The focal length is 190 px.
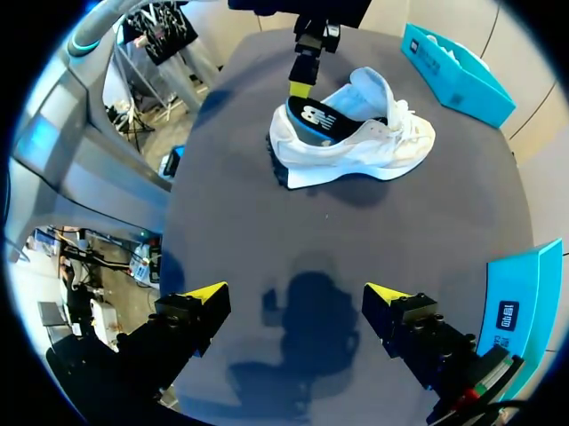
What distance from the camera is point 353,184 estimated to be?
0.29 meters

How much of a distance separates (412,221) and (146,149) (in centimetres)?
232.4

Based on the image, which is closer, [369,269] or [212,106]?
[369,269]

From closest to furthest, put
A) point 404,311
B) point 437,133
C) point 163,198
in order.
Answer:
point 404,311 < point 437,133 < point 163,198

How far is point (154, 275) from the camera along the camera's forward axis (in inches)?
28.37

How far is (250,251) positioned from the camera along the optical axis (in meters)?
0.28

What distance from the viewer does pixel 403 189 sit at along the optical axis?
27.5cm

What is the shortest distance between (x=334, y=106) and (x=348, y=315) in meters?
0.30

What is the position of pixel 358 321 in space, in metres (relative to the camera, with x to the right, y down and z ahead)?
(0.090, 0.151, 0.232)

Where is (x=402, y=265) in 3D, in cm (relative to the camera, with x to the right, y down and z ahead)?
(15.9, 7.2, 24.5)

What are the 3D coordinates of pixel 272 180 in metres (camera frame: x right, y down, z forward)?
(-0.040, -0.062, 0.302)

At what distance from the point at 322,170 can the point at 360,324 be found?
235 millimetres

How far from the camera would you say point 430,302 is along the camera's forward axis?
0.220 feet

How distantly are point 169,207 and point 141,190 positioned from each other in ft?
1.05

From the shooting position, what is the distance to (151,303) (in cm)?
101.9

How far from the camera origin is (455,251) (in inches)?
9.28

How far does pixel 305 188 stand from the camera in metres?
0.29

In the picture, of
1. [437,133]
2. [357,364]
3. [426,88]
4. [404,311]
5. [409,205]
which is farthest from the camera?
[426,88]

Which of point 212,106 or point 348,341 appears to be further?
point 212,106

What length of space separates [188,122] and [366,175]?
72.44 inches

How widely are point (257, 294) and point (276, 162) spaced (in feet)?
0.71

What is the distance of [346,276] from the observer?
25.2cm

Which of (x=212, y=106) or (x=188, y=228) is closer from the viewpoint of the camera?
(x=188, y=228)
